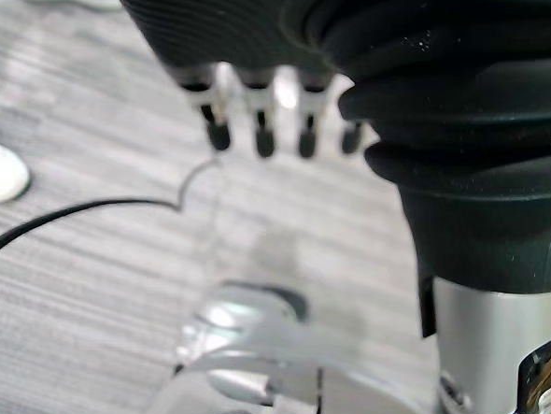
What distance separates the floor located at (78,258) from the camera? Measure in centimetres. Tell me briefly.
The floor located at (78,258) sits 50.1 cm from the camera.
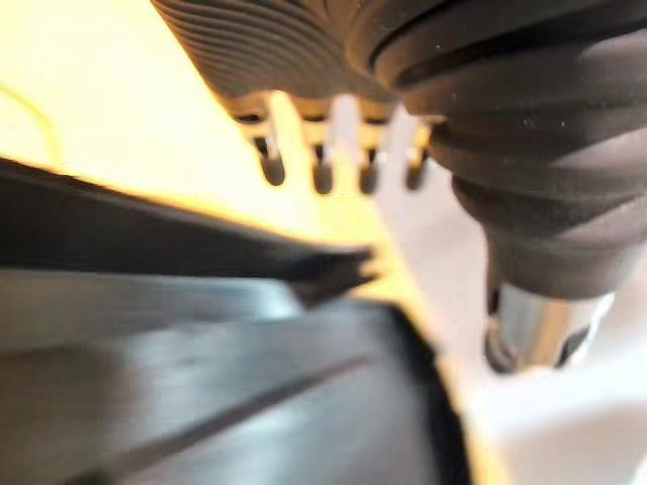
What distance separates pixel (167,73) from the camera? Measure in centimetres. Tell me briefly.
Pixel (167,73) sits 22.8 cm from the camera.
